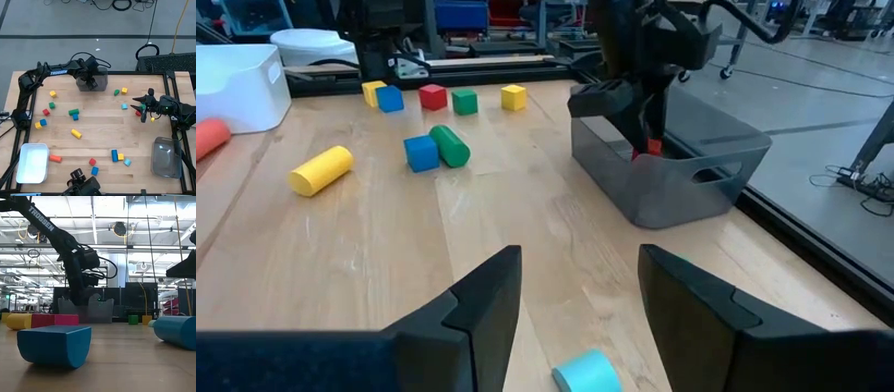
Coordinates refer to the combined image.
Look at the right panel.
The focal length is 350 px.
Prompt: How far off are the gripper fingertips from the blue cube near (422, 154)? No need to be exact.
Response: roughly 33 centimetres

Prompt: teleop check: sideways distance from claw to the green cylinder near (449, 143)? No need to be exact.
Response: left: 12 centimetres

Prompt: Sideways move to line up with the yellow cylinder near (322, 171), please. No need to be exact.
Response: left: 24 centimetres

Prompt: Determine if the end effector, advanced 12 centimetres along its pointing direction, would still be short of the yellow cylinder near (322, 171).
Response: yes

